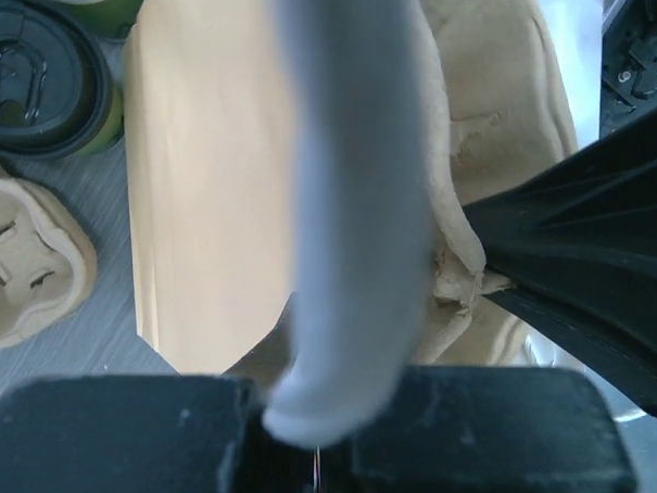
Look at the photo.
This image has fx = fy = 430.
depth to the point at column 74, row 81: 0.23 m.
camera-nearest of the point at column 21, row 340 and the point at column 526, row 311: The point at column 526, row 311.
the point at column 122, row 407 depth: 0.03 m.
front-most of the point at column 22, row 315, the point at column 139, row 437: The point at column 139, row 437.
